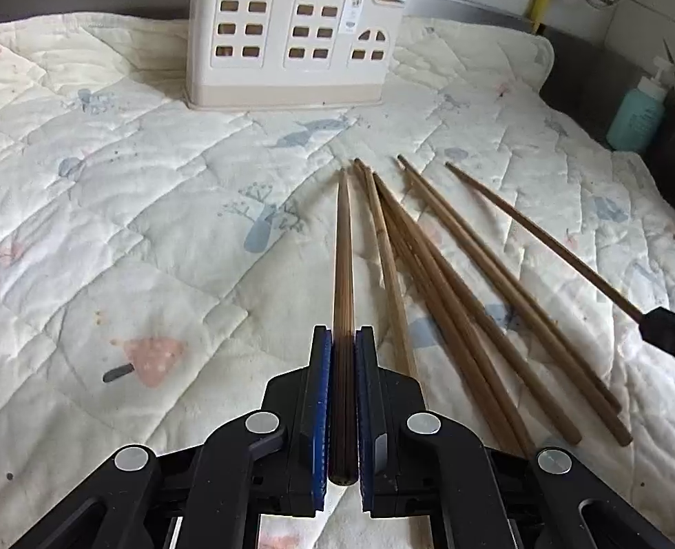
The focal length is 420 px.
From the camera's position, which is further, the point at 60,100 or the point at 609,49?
the point at 609,49

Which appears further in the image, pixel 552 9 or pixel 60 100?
pixel 552 9

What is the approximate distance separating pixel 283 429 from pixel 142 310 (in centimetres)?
13.4

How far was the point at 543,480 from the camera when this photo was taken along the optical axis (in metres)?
0.058

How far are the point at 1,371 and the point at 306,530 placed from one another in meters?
0.143

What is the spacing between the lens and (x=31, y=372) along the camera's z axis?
0.145m

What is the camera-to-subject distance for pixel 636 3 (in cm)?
46.4

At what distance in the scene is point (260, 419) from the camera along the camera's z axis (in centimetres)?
7.8

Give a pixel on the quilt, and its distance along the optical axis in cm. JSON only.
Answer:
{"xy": [67, 200], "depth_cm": 22.0}

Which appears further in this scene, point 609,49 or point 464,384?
point 609,49

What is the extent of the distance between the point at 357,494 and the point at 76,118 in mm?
335

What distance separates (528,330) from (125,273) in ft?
0.712

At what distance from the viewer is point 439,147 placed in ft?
1.161

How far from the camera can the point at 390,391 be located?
0.091 meters

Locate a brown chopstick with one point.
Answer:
(344, 255)

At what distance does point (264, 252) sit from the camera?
0.225m

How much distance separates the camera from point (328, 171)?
292 millimetres

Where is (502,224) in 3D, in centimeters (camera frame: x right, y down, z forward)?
(11.9, -3.5, 28.9)

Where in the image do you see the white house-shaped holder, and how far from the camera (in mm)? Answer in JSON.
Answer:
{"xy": [297, 28], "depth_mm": 302}

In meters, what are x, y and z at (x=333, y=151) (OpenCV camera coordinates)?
(-0.004, -0.094, 0.315)
